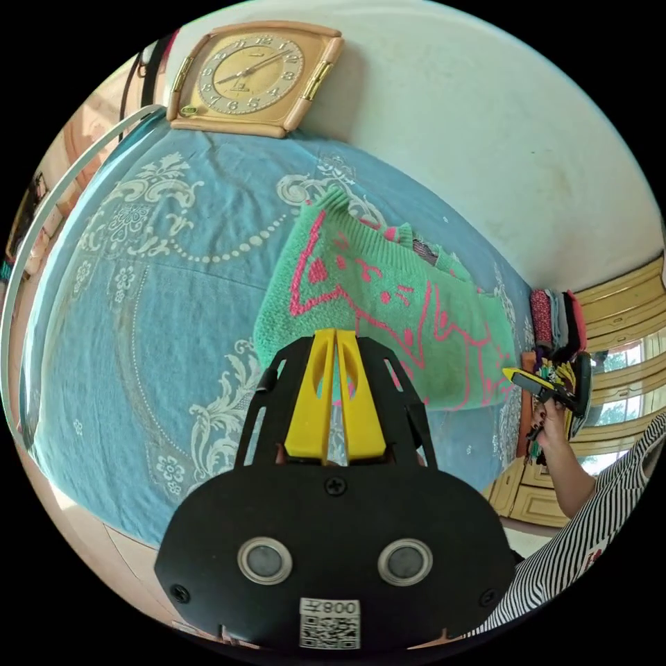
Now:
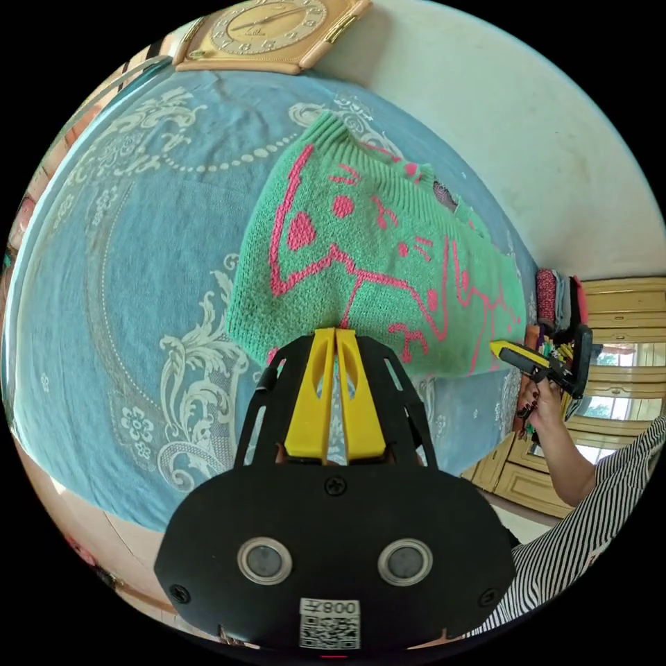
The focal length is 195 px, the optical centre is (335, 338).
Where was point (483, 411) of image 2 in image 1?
[477, 446]
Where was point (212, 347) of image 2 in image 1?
[230, 413]
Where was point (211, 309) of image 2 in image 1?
[228, 385]
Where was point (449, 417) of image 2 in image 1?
[439, 456]
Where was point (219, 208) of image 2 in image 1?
[227, 299]
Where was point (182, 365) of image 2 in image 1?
[208, 426]
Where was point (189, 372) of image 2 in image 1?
[214, 432]
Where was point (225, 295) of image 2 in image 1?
[238, 374]
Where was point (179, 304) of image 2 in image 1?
[202, 381]
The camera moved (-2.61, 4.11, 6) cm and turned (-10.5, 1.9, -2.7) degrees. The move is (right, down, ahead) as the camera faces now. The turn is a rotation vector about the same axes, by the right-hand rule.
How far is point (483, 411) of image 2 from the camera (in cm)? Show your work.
In image 1: (477, 446)
Lens distortion: too large to triangulate
Depth ≈ 42.0 cm
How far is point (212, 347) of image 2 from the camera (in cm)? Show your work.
In image 1: (230, 413)
Lens distortion: too large to triangulate
Depth ≈ 17.0 cm
